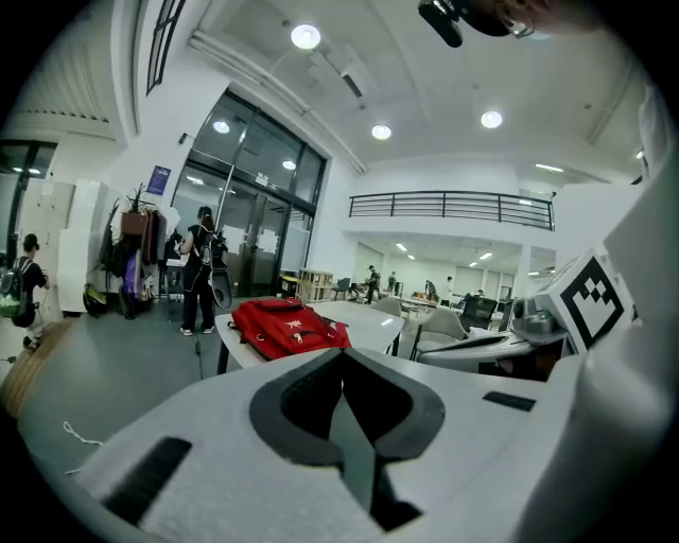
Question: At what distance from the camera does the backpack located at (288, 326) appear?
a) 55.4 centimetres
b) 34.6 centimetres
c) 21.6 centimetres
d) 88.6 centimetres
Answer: a

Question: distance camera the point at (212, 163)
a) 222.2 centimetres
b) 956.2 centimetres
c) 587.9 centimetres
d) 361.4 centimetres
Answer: a

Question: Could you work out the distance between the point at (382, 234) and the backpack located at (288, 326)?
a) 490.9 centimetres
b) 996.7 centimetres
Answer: a

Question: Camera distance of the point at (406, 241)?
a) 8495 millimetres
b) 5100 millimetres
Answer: b

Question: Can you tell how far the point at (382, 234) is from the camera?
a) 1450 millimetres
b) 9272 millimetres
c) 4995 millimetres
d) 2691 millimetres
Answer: c

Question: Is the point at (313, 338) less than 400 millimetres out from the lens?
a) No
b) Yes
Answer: a

